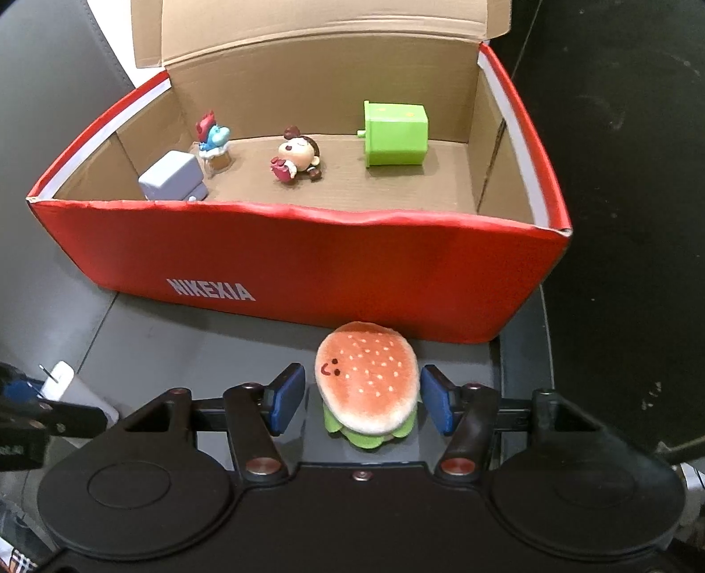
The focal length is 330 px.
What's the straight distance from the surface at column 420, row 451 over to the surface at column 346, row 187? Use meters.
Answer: The distance is about 0.199 meters.
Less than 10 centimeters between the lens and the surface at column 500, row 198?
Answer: no
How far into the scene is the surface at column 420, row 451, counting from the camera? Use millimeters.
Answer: I'd say 146 millimeters.
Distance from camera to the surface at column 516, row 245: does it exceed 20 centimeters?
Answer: no
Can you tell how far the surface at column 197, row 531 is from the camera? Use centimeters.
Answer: Its depth is about 3.7 centimeters.
